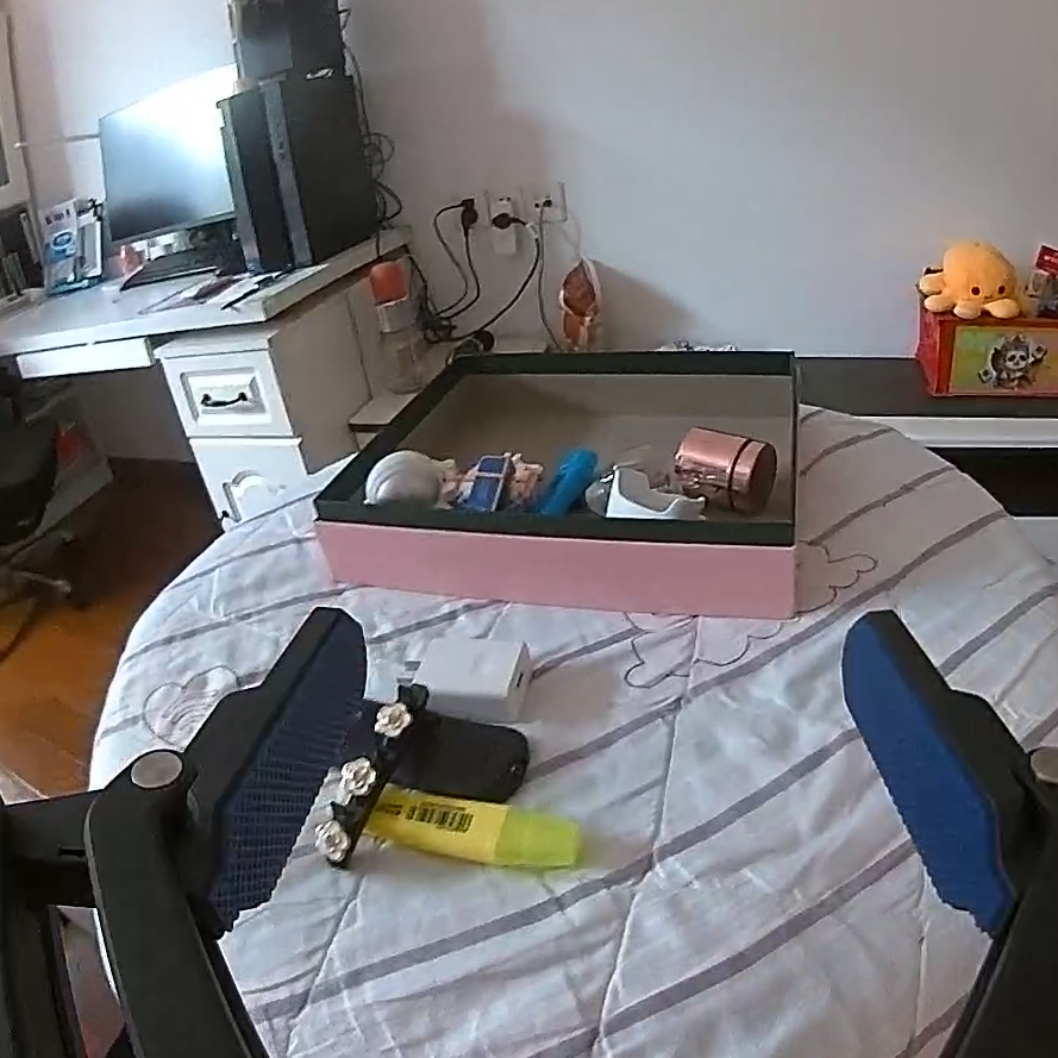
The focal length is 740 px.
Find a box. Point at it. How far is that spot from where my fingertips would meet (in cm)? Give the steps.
Where the fingertips would meet: at (604, 631), depth ~ 12.9 cm
Box: at (538, 405), depth ~ 60.3 cm
Ahead = object depth - fingertip depth = 60.3 - 12.9 = 47.4 cm
Right of the fingertips ~ -5.0 cm
Down from the fingertips ~ -5.6 cm
Total distance = sqrt(ahead**2 + right**2 + down**2) = sqrt(47.4**2 + (-5.0)**2 + (-5.6)**2) = 48.0 cm
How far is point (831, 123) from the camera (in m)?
1.271
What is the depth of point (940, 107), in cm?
120.3
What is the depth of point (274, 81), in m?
1.140
